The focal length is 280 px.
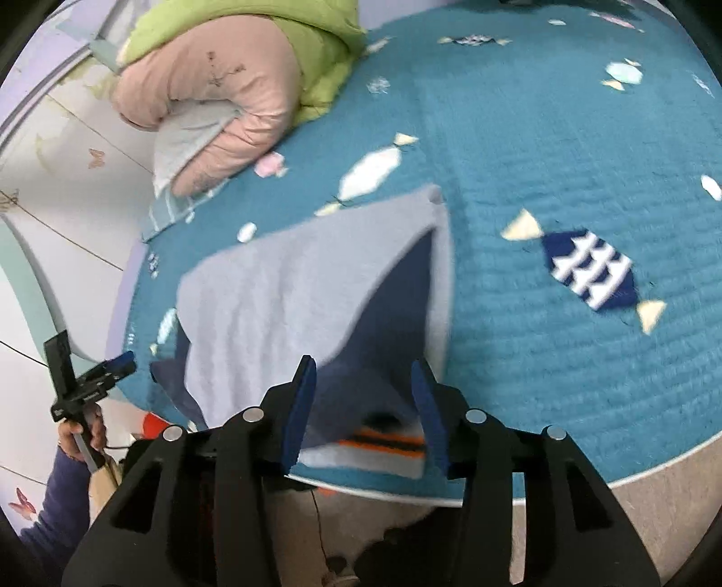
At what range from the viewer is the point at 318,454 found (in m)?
0.225

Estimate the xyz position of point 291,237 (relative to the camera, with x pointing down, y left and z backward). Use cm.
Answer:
(-7.5, 9.2, -35.6)

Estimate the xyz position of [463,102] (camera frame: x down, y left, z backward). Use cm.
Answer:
(-26.9, -14.3, -30.4)

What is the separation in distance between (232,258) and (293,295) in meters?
0.176

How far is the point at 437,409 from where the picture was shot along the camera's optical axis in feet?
0.268

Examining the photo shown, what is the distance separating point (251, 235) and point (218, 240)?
119 mm

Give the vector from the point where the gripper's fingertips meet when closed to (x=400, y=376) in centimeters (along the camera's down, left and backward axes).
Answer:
(2.5, -2.8, -7.3)

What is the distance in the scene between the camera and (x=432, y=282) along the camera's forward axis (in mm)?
230

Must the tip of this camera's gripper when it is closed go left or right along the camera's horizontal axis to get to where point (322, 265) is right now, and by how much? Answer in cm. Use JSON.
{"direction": "left", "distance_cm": 4.4}

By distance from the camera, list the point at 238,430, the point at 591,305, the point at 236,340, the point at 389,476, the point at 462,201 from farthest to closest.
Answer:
the point at 236,340 → the point at 462,201 → the point at 389,476 → the point at 591,305 → the point at 238,430

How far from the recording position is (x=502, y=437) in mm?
64

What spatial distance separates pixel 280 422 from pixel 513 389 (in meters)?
0.172

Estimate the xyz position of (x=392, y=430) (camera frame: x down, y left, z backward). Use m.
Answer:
(0.107, -0.025, -0.200)

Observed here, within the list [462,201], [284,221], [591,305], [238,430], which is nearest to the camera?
[238,430]

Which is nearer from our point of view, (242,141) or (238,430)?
(238,430)

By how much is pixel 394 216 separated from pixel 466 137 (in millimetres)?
142

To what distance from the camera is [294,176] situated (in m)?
0.430

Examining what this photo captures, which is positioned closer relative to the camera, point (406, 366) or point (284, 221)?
point (406, 366)

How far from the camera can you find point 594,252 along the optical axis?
0.170 meters

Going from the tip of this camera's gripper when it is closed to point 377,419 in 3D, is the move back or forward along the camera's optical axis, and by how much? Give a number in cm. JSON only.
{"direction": "forward", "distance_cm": 7.7}

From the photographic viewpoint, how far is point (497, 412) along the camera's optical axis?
175 mm

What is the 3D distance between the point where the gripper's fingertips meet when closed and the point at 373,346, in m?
0.088

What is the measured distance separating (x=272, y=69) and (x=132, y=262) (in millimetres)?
767

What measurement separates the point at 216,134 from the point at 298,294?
0.455m

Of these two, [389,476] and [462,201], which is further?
[462,201]

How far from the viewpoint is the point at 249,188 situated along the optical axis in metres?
0.505

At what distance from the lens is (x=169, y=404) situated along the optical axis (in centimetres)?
40.0
